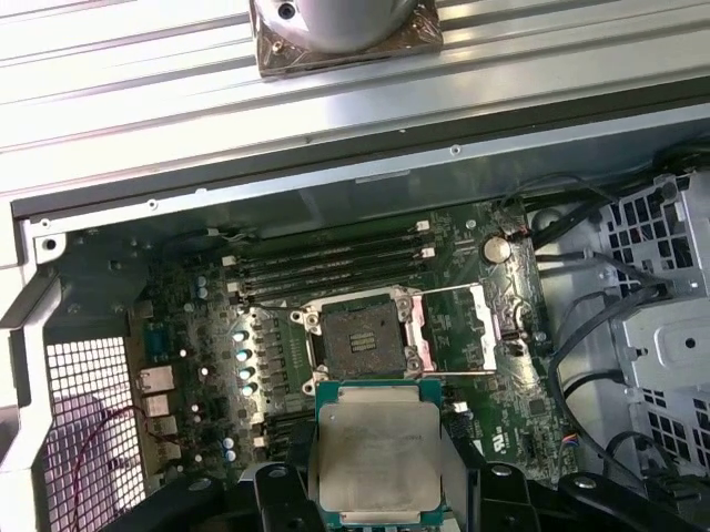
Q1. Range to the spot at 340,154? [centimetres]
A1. 19.6

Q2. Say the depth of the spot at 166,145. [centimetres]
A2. 37.5

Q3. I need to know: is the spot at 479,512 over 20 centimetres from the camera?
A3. No

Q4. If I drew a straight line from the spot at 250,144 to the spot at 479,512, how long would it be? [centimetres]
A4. 34.0

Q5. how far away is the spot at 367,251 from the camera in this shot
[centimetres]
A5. 34.1

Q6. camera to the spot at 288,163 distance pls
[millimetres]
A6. 196

